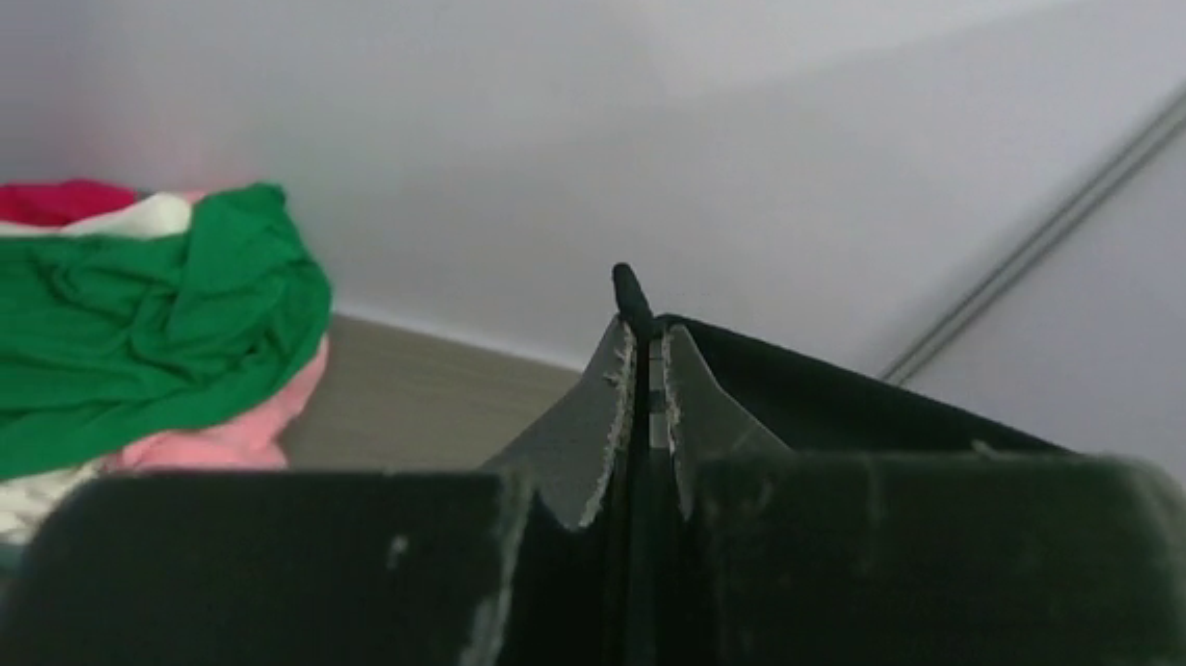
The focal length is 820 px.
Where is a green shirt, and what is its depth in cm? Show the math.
Location: (146, 323)
Edges: (127, 233), (176, 427)
Size in the image = sqrt((176 - 127)^2 + (427 - 233)^2) = 200 px
Actual size: about 16.2 cm
Distance from the camera = focal length * actual size / size in the image = 820 * 16.2 / 200 = 66.4 cm
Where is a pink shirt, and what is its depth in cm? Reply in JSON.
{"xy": [234, 427], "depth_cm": 64.6}
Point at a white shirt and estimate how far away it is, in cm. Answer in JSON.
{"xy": [130, 221], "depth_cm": 66.1}
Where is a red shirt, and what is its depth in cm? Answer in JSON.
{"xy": [63, 202], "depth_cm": 68.8}
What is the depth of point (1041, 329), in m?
1.033
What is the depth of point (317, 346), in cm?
73.3
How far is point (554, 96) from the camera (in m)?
0.796
